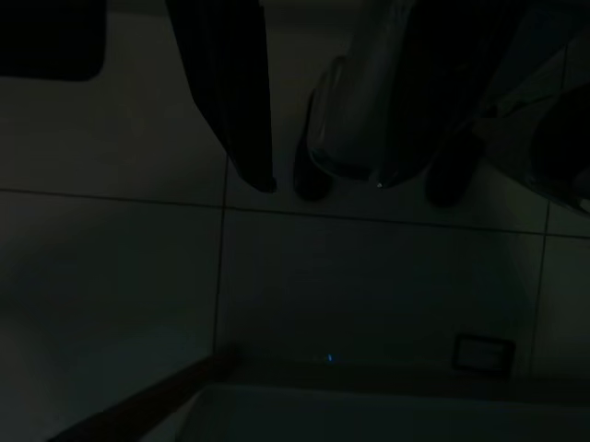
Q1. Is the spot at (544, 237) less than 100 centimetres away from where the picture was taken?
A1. Yes

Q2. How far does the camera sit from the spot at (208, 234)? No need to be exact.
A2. 64 centimetres

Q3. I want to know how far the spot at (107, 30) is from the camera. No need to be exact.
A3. 62 centimetres

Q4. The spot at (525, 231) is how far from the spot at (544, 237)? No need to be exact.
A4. 4 centimetres

